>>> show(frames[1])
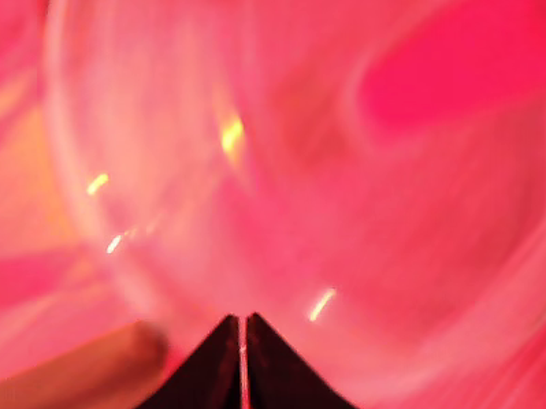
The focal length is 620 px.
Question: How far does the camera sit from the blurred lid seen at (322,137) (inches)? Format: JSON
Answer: {"value_in": 7.9}

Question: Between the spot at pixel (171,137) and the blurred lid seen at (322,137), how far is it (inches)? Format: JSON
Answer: {"value_in": 2.0}

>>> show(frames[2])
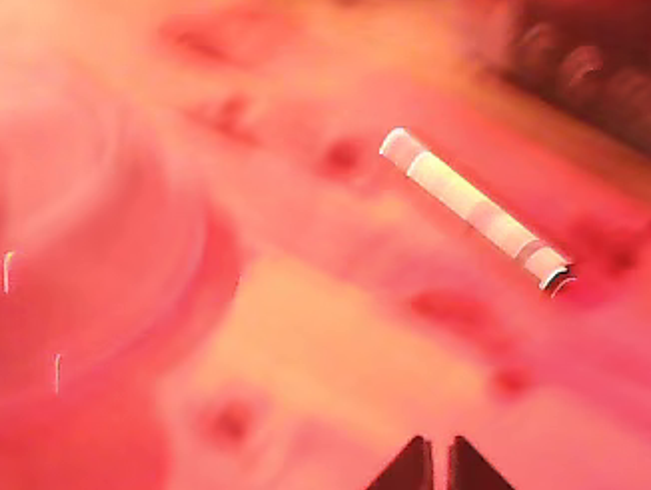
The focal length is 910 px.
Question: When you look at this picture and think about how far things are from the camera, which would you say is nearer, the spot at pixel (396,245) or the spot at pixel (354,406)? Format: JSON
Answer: {"value": "spot at pixel (354,406)"}

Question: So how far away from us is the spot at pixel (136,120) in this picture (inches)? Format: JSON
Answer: {"value_in": 18.8}

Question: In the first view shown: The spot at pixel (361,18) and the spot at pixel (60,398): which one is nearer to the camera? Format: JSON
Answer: {"value": "spot at pixel (60,398)"}

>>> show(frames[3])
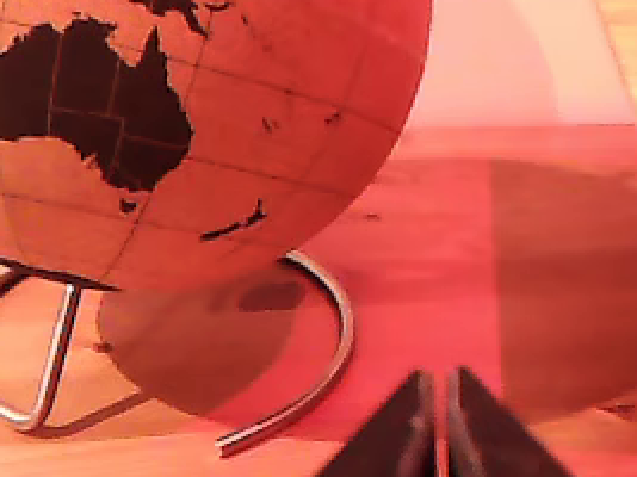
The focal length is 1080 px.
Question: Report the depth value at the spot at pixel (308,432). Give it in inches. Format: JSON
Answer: {"value_in": 19.3}

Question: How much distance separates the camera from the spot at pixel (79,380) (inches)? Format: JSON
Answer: {"value_in": 20.6}

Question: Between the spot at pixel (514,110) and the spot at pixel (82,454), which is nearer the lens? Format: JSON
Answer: {"value": "spot at pixel (82,454)"}

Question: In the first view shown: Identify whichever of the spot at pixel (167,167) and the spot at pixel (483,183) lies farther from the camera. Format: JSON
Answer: {"value": "spot at pixel (483,183)"}

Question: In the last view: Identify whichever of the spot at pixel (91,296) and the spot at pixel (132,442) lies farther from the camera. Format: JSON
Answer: {"value": "spot at pixel (91,296)"}

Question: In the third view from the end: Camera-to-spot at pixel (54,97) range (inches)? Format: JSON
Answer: {"value_in": 6.4}

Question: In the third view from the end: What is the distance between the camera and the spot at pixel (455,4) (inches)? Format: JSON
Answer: {"value_in": 9.2}

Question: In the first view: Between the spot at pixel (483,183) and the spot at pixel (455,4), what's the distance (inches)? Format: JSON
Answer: {"value_in": 2.6}

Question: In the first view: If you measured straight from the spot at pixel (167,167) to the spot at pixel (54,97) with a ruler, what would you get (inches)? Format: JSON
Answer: {"value_in": 1.4}

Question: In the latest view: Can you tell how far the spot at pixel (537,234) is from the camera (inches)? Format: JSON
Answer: {"value_in": 25.4}

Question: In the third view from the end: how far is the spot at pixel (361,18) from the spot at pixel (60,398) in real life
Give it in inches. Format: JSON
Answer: {"value_in": 6.0}

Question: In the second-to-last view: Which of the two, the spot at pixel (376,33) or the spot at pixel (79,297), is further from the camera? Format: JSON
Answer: {"value": "spot at pixel (376,33)"}

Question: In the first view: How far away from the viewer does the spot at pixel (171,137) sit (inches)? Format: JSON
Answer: {"value_in": 6.9}

